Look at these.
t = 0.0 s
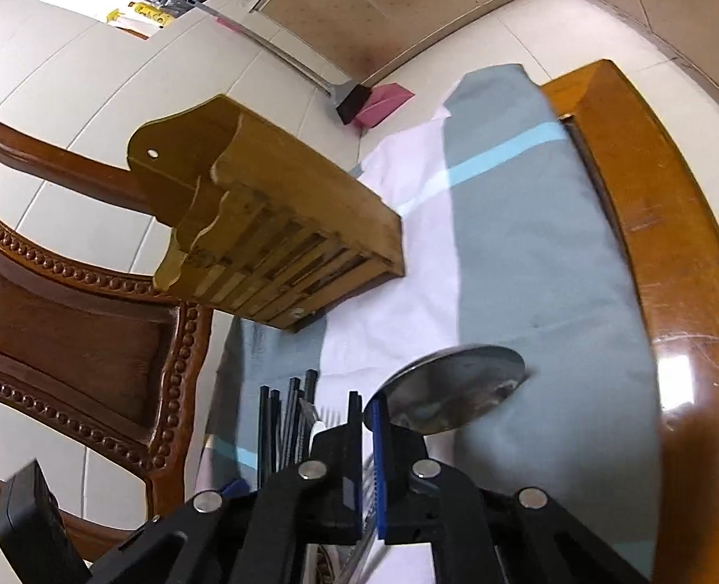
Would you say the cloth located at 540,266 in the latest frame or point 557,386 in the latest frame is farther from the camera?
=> The cloth located at 540,266 in the latest frame sits farther back.
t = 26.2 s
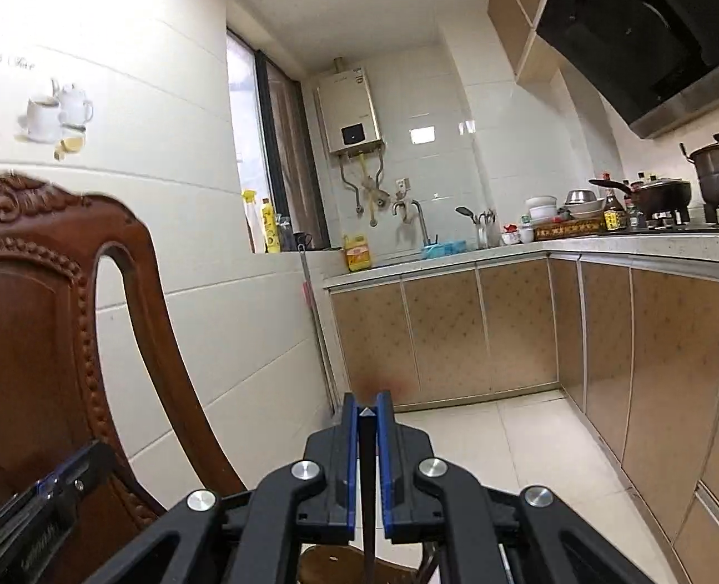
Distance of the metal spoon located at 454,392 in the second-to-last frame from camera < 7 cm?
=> nope
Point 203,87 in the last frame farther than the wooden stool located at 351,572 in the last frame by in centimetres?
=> 71.2 cm more distance.
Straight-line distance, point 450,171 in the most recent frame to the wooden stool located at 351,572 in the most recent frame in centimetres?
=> 218.3 cm or so.
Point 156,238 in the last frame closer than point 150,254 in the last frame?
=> nope
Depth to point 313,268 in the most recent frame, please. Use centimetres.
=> It's 163.7 cm away.
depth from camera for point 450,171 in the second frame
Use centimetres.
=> About 205.9 cm from the camera.
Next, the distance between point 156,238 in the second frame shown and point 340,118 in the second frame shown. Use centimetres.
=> Best guess: 170.8 cm.
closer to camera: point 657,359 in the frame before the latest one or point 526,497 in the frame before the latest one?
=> Point 526,497 in the frame before the latest one, by the look of it.
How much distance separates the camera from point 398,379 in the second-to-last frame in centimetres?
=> It's about 11.5 cm away.
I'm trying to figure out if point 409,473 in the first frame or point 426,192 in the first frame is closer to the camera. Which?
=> Point 409,473 in the first frame is closest.
